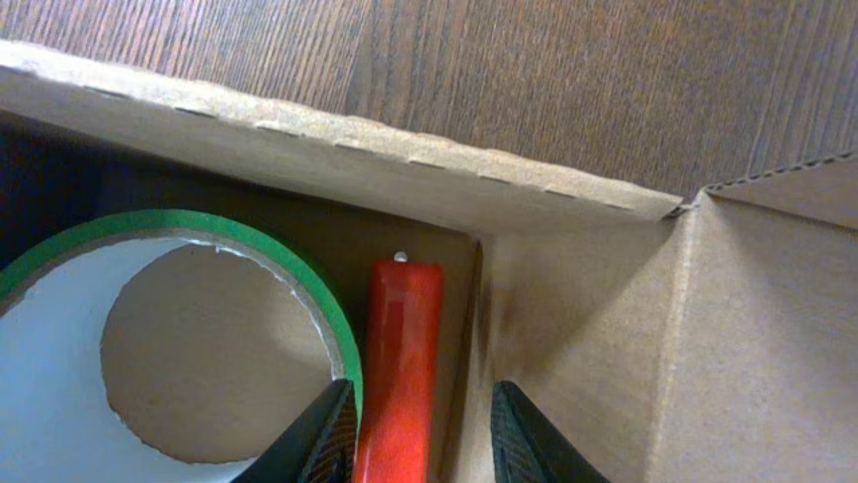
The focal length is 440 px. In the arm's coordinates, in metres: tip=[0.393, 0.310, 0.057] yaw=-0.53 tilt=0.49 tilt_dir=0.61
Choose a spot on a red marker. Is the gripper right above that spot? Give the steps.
Red marker: pixel (406, 287)
Where the gripper would land: (400, 361)
Error right in the picture ≈ 0.003 m
Error up in the picture ≈ 0.021 m
Picture right, in the arm's axes = (cos(yaw), sin(yaw)) = (cos(-0.53), sin(-0.53)) = (0.863, -0.506)
Picture up, in the arm's axes = (-sin(yaw), cos(yaw)) = (0.506, 0.863)
Move = error right * picture right + error up * picture up = 0.003 * (0.863, -0.506) + 0.021 * (0.506, 0.863) = (0.013, 0.017) m
Target = tip + move = (0.393, 0.310) + (0.013, 0.017) = (0.406, 0.327) m
Length of the move = sqrt(0.013^2 + 0.017^2) = 0.021 m
Lined up (within 0.02 m)? 0.021 >= 0.02, so no
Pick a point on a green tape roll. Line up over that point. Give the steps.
Green tape roll: pixel (156, 226)
Where the gripper would land: (400, 361)
Error right in the picture ≈ -0.058 m
Error up in the picture ≈ 0.038 m
Picture right, in the arm's axes = (cos(yaw), sin(yaw)) = (cos(-0.53), sin(-0.53)) = (0.863, -0.506)
Picture up, in the arm's axes = (-sin(yaw), cos(yaw)) = (0.506, 0.863)
Move = error right * picture right + error up * picture up = -0.058 * (0.863, -0.506) + 0.038 * (0.506, 0.863) = (-0.031, 0.062) m
Target = tip + move = (0.393, 0.310) + (-0.031, 0.062) = (0.362, 0.372) m
Length of the move = sqrt((-0.031)^2 + 0.062^2) = 0.069 m
Lined up to begin with (within 0.02 m)? 0.069 >= 0.02, so no
